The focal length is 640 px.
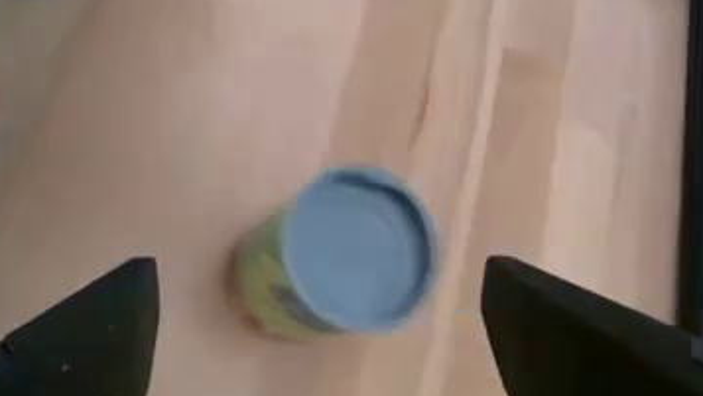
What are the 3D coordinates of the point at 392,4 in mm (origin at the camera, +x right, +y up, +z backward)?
(24, 118, -395)

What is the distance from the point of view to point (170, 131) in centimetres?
31.2

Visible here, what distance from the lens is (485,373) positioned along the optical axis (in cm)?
35.3

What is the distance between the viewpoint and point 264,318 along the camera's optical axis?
28.2 cm

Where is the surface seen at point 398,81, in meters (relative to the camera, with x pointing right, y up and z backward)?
(0.026, 0.069, -0.381)

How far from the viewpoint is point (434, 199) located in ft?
1.210

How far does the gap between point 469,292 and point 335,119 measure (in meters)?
0.121

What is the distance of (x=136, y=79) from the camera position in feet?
1.023

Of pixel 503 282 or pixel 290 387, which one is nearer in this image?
pixel 503 282

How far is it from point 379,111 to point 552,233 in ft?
0.423

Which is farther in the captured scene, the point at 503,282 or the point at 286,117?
the point at 286,117

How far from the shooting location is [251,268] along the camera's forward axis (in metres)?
0.277

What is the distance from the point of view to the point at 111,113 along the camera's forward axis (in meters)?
0.301

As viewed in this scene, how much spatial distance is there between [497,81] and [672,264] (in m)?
0.162

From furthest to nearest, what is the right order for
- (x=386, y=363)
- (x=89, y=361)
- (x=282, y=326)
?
(x=386, y=363) > (x=282, y=326) > (x=89, y=361)

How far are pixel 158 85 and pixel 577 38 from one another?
292mm

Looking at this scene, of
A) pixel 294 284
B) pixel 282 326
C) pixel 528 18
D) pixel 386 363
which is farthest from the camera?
pixel 528 18

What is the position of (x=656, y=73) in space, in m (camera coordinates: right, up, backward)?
(0.213, 0.088, -0.479)

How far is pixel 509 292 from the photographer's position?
10.1 cm

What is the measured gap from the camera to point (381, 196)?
0.849 feet

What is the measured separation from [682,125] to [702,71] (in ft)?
0.151

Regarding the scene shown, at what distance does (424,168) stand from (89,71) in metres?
0.190

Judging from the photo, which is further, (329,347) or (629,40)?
(629,40)
